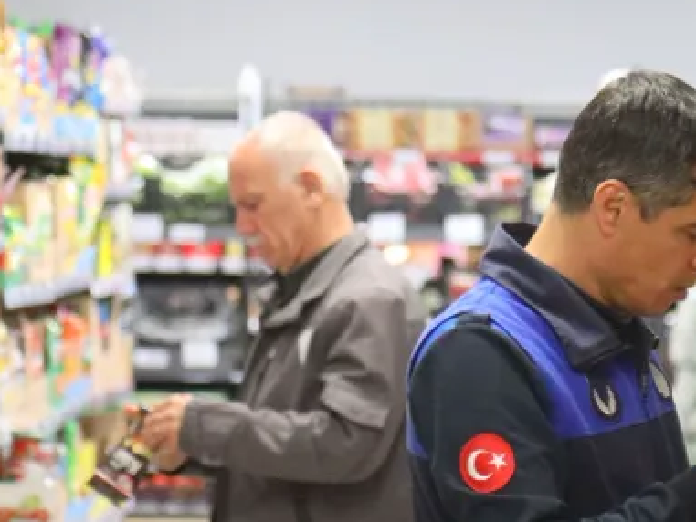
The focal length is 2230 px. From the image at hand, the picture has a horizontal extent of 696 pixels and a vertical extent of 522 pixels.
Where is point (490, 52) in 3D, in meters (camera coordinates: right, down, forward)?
(0.95, -1.39, 14.86)

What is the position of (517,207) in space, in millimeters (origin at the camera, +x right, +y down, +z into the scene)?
(885, -281, 11588)

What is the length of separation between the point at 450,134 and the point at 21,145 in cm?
533

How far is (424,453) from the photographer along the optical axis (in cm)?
275

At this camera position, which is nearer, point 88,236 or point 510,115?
point 88,236

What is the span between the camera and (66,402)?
7358mm

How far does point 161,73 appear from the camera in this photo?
48.4 ft

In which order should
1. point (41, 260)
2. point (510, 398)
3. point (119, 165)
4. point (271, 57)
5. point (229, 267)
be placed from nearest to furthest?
point (510, 398), point (41, 260), point (119, 165), point (229, 267), point (271, 57)

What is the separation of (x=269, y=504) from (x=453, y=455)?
2.00m

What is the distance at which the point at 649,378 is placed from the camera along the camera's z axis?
2.89 meters

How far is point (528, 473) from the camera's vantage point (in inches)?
102

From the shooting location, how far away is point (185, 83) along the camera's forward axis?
48.3 ft

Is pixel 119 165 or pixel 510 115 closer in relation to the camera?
pixel 119 165

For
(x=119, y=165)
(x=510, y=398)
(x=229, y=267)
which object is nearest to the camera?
(x=510, y=398)

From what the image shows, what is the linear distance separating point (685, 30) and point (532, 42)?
1.03 meters

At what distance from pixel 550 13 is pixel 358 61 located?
132cm

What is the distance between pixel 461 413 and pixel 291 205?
2.15 metres

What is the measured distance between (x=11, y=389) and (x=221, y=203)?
4510 mm

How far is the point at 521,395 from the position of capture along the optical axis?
104 inches

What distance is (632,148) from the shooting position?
2.70 meters

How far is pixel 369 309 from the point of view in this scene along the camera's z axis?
458 centimetres

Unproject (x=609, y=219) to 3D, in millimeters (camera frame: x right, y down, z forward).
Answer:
(319, -50, 2716)

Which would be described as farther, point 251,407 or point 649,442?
point 251,407
